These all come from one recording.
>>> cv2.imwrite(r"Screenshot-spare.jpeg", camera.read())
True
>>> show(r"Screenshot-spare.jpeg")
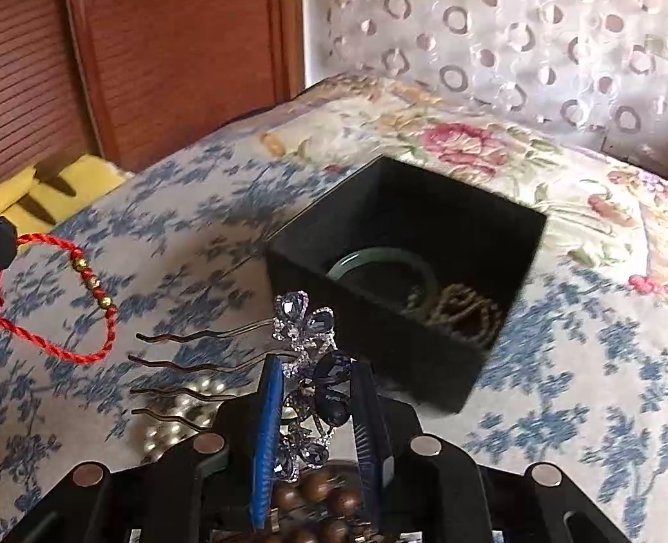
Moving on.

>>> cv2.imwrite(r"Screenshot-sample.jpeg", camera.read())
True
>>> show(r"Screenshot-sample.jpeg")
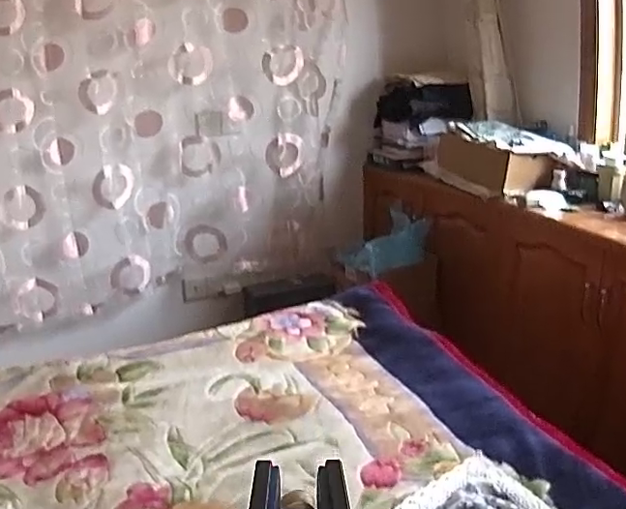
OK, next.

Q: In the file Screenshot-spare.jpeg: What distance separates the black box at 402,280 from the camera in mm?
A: In camera coordinates, the black box at 402,280 has a depth of 258 millimetres.
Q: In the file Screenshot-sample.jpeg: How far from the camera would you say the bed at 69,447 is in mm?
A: The scene depth at the bed at 69,447 is 978 millimetres.
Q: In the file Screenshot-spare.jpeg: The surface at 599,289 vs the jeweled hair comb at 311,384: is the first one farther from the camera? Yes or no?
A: yes
